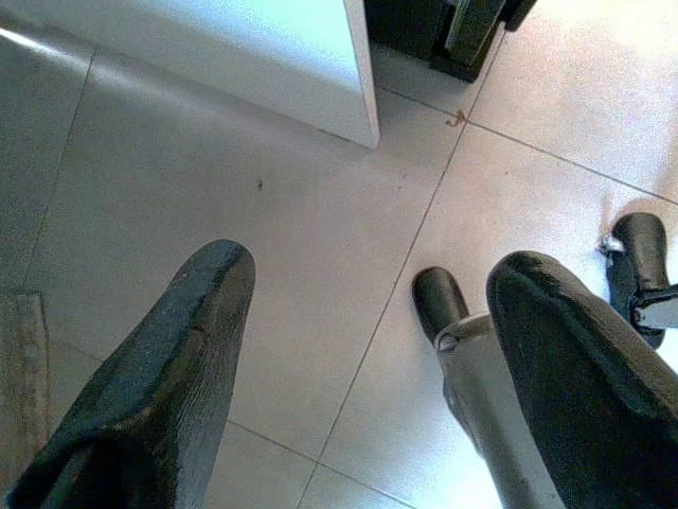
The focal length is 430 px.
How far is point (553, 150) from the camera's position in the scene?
602 mm

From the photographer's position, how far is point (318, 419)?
0.671 m

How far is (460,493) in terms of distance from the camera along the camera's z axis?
660 millimetres

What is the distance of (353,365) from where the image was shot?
25.87 inches

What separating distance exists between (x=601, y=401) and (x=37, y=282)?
2.819ft

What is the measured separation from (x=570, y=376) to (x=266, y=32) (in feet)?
0.970

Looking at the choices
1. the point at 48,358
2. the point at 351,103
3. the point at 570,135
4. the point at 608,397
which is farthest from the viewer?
the point at 48,358

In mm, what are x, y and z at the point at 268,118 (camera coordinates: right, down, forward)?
(-110, -201, 642)

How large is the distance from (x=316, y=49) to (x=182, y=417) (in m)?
0.277

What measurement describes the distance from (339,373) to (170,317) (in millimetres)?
617

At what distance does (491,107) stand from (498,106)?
0.40 inches

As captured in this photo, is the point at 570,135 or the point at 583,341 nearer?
the point at 583,341

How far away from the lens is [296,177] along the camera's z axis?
2.114ft

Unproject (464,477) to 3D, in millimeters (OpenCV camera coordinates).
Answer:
(186, 342, 656)

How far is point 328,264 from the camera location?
0.649m

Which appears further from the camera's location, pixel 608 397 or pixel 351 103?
pixel 351 103

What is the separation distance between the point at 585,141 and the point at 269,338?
1.765 ft

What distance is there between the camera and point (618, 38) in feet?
1.921

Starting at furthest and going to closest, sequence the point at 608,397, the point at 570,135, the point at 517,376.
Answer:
the point at 570,135, the point at 517,376, the point at 608,397

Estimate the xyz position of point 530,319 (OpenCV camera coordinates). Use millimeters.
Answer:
(37, 13, 85)

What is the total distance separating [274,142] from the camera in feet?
2.113

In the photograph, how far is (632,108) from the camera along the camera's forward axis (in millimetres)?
589

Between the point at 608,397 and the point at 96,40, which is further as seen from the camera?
the point at 96,40
